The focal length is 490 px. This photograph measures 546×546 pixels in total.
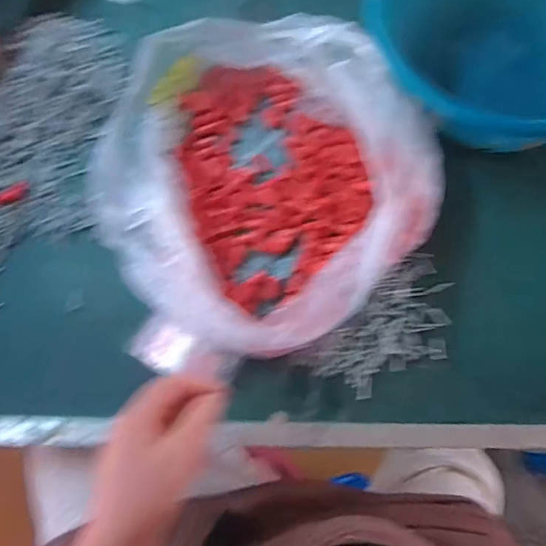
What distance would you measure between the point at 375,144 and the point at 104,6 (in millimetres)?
421

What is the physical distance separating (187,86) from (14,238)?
0.251m

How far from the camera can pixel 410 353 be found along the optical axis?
479 mm

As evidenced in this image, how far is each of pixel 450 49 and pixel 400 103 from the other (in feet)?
0.547

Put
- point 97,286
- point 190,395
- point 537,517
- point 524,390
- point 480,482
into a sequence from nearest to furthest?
1. point 190,395
2. point 524,390
3. point 97,286
4. point 480,482
5. point 537,517

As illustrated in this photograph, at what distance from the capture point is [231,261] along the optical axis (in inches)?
20.20

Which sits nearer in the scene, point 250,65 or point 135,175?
point 135,175

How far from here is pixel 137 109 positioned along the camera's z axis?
521mm

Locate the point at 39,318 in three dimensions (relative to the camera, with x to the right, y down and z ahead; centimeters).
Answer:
(-24.2, 4.5, 52.7)

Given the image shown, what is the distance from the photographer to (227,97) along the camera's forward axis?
1.831 ft

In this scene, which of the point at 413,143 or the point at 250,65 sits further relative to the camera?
the point at 250,65

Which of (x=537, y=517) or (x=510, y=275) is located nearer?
(x=510, y=275)

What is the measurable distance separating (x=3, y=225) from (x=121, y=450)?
31.9cm

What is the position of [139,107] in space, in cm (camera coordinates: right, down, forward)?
(-14.3, -17.9, 52.3)

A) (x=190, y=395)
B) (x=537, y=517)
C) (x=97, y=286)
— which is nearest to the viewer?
(x=190, y=395)

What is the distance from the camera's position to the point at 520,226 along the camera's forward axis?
51.9 centimetres

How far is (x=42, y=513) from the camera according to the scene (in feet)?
1.648

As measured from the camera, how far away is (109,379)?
0.535 meters

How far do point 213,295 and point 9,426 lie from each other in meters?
0.253

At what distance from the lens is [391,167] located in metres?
0.449

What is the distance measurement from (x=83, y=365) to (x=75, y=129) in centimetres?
26.7

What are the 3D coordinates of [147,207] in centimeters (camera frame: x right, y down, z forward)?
(-11.8, -6.4, 46.6)

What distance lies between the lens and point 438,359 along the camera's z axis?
1.558ft
